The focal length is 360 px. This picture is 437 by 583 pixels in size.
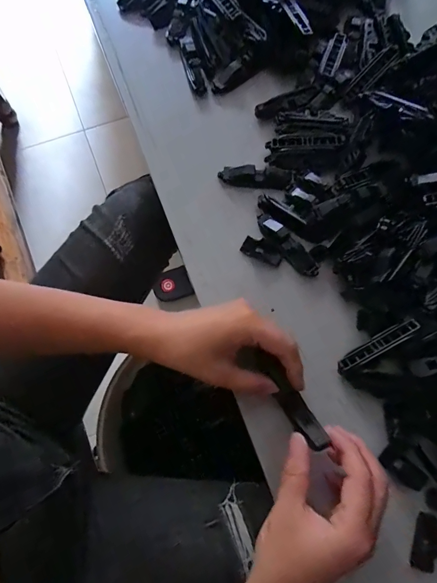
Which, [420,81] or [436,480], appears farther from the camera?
[420,81]

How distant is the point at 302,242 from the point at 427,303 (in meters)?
0.12

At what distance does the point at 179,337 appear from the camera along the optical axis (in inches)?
11.31

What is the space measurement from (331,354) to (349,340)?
0.02 meters

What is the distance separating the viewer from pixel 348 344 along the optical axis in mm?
334

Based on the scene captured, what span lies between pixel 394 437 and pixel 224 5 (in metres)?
0.48

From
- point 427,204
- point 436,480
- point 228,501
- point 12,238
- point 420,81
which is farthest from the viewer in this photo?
point 12,238

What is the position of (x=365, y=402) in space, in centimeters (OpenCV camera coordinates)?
(13.1, 9.9, 32.4)

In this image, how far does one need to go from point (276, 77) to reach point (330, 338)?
28.9 centimetres

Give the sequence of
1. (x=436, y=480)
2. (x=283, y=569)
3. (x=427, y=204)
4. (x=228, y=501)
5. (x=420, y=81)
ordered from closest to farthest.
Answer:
(x=283, y=569), (x=436, y=480), (x=427, y=204), (x=420, y=81), (x=228, y=501)

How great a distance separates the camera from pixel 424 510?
0.993ft

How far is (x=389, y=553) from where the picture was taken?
30.0 cm

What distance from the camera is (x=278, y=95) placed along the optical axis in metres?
0.40

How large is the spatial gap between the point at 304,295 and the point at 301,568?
0.690ft

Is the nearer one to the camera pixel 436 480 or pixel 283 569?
pixel 283 569

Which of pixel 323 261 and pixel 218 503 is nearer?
pixel 323 261

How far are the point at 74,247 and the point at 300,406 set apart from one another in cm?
31.0

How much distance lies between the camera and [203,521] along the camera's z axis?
408 mm

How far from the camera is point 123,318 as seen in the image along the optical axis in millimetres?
294

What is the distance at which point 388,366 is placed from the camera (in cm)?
32.4

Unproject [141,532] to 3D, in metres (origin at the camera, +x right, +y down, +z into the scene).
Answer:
(-0.084, 0.264, 0.401)

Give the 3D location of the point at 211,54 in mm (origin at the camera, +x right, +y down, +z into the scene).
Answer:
(-8, -264, 408)

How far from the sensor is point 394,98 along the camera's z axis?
1.227 ft
